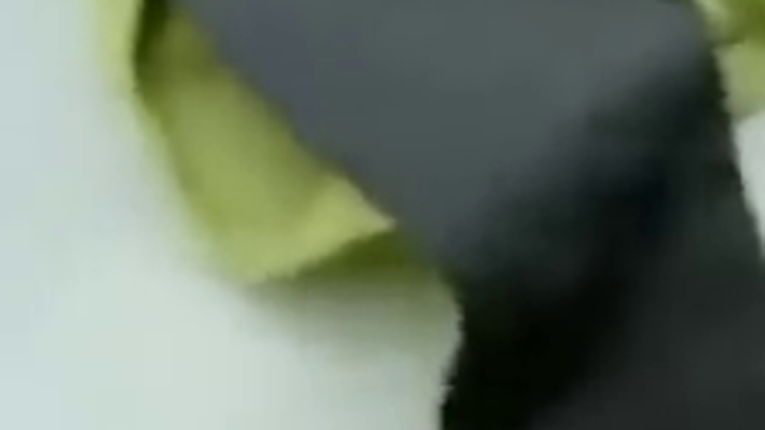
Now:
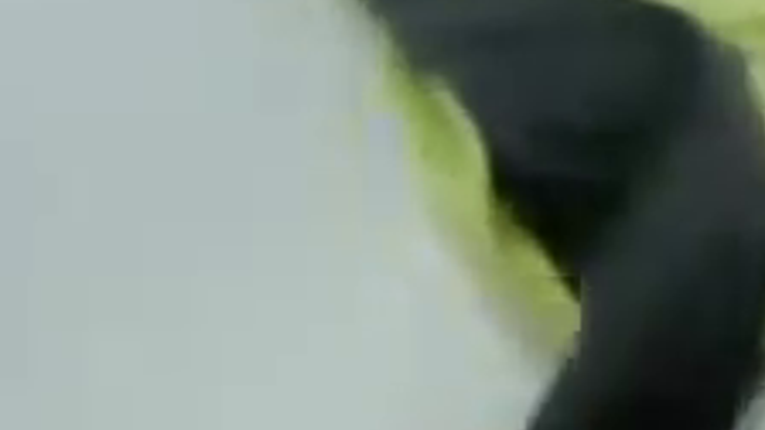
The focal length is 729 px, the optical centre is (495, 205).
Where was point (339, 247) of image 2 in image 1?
out of view
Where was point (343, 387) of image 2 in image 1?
out of view
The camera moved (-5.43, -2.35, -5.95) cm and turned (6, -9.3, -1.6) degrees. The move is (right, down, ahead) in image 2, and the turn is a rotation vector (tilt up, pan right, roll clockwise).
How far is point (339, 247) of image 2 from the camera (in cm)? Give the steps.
In image 1: out of view, so can't triangulate
Depth by eye: about 23.7 cm
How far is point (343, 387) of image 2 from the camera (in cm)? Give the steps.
In image 1: out of view, so can't triangulate
Depth by eye: about 20.8 cm
